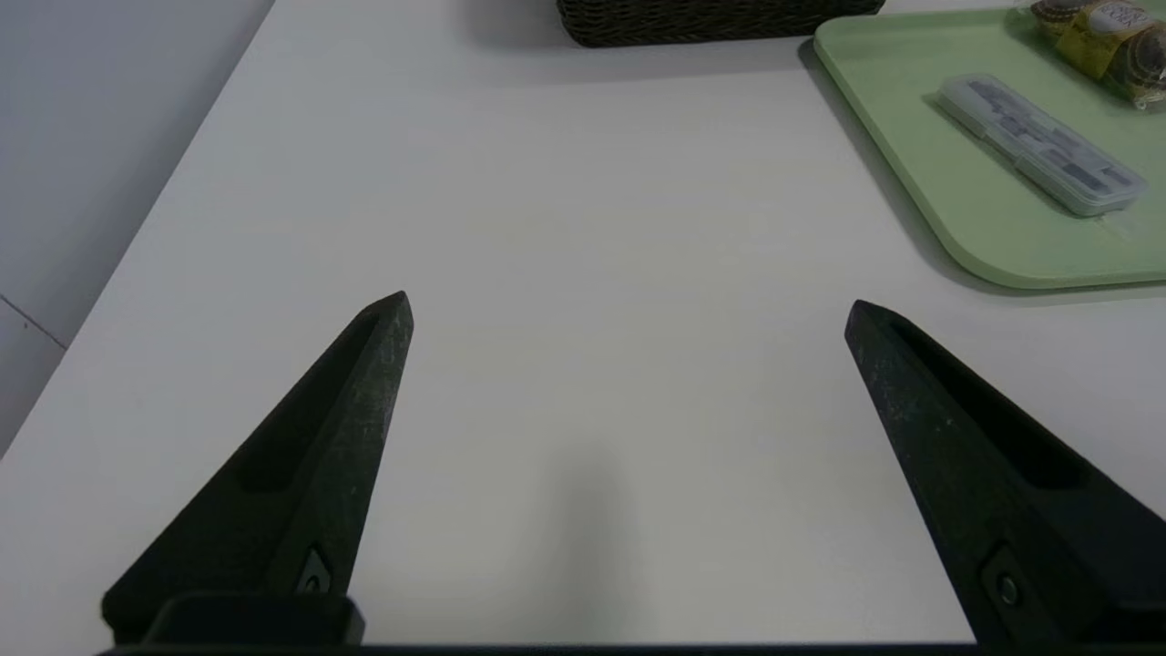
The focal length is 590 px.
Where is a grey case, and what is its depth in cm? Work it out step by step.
Position in the image: (1038, 143)
Edges: (943, 83), (1125, 207)
Size in pixels = sqrt((1125 - 943)^2 + (207 - 83)^2) = 220 px
Real size ≈ 12.2 cm
Depth = focal length * real size / size in pixels = 590 * 12.2 / 220 = 32.7 cm
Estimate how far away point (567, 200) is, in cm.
32.4
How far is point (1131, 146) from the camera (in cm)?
33.6
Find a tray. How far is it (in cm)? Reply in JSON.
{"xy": [965, 210], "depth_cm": 30.6}
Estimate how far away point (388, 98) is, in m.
0.398
